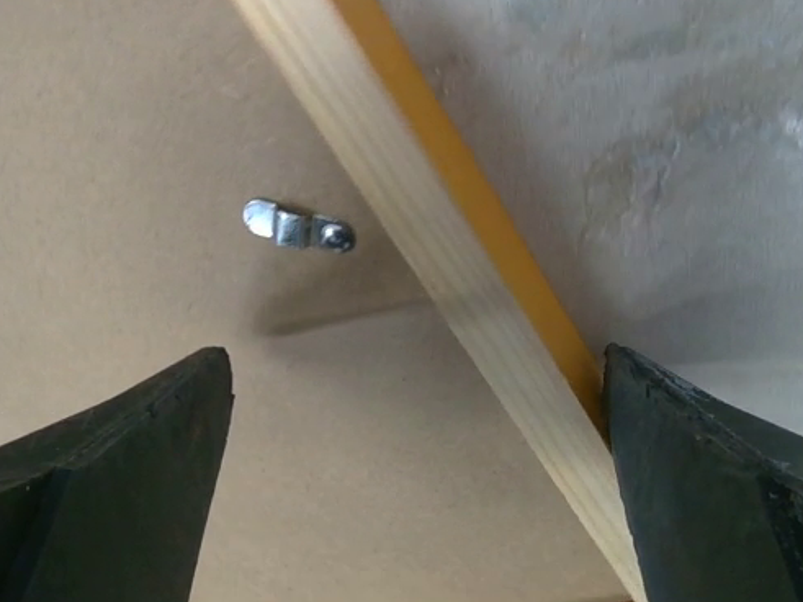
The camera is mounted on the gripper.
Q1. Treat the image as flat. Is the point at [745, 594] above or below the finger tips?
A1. Below

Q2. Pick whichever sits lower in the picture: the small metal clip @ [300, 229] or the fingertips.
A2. The fingertips

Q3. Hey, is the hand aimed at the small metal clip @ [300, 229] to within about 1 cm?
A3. No

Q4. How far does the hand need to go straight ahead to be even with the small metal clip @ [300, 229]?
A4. 2.5 cm

